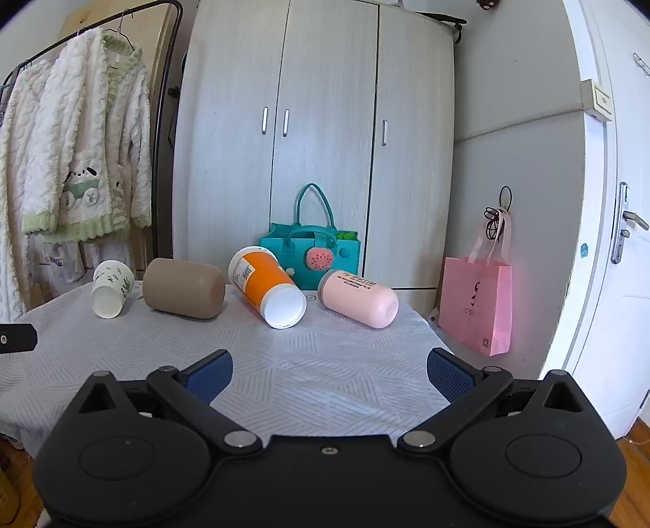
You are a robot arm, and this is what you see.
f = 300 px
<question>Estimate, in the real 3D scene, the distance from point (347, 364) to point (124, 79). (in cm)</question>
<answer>approximately 101 cm</answer>
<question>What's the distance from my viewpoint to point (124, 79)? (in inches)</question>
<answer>approximately 24 in</answer>
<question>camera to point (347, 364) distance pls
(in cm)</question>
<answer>approximately 32 cm</answer>
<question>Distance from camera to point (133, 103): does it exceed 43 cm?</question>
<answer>yep</answer>
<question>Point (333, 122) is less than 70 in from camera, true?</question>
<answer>yep</answer>
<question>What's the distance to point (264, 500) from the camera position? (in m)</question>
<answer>approximately 0.04 m</answer>
